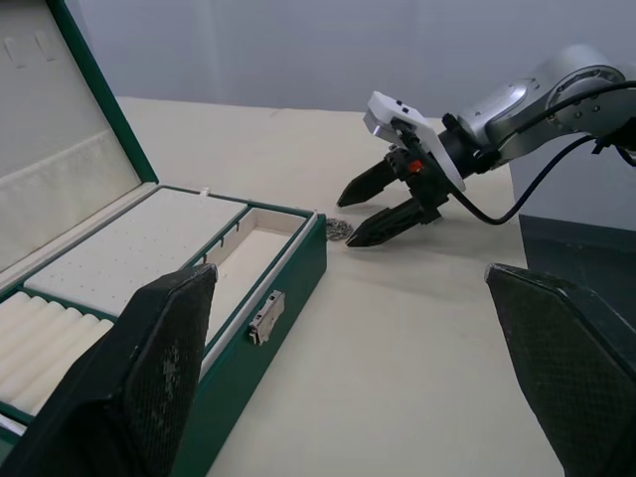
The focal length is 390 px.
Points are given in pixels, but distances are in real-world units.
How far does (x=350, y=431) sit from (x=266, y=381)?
2.43 inches

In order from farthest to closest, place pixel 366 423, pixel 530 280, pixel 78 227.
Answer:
pixel 78 227
pixel 366 423
pixel 530 280

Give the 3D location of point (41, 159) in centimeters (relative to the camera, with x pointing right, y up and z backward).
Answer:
(-20.2, 5.7, -28.1)

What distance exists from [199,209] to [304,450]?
0.19 m

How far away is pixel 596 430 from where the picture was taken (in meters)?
0.06

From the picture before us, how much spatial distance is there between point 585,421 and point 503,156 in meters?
0.30

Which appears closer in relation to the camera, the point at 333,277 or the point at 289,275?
the point at 289,275

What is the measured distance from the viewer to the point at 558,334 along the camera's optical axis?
0.07 metres

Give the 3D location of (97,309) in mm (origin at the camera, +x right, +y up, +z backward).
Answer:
(-129, -42, -227)

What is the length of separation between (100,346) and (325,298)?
258mm

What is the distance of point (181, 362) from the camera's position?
7.5cm

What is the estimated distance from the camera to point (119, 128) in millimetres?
332

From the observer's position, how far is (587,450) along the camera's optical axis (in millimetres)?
65

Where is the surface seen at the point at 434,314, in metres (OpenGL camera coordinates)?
(0.088, -0.059, -0.298)

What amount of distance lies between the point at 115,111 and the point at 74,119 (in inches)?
1.31

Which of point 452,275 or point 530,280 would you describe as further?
point 452,275

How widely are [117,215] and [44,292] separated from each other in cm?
8.9

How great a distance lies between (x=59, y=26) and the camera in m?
0.29

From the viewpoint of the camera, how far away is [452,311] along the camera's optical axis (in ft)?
0.98

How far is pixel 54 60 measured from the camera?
0.953 ft

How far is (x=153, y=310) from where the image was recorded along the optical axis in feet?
0.23

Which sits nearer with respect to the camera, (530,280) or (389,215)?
(530,280)

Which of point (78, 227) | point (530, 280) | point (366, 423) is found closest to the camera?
point (530, 280)
